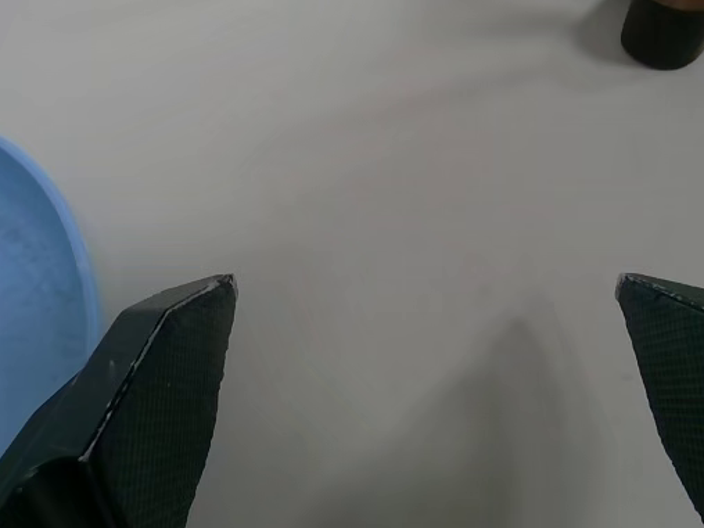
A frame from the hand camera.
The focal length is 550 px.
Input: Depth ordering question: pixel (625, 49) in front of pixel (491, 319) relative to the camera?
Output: No
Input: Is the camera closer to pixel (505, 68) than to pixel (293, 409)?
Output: No
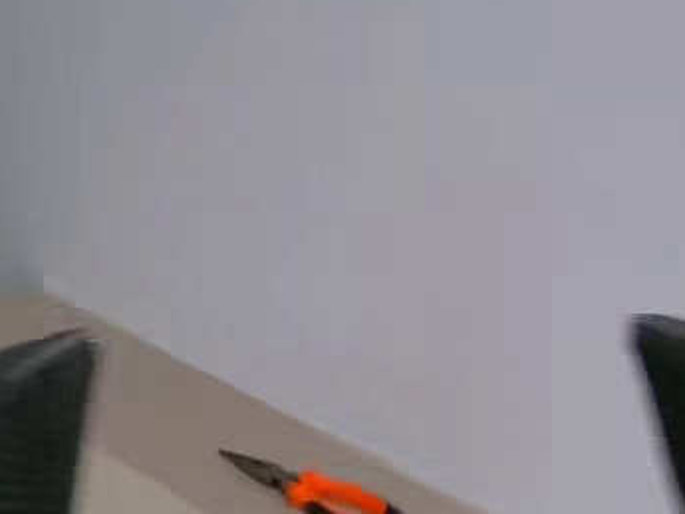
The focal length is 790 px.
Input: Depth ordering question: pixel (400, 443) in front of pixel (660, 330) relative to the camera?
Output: No
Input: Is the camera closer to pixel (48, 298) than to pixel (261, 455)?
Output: No
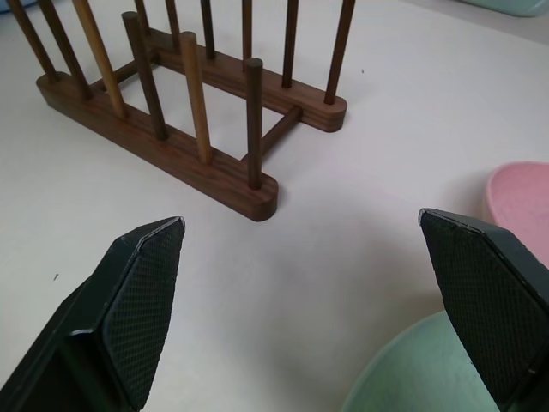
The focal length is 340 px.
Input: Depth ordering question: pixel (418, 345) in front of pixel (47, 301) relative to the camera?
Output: Yes
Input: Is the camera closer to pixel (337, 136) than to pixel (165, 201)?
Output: No
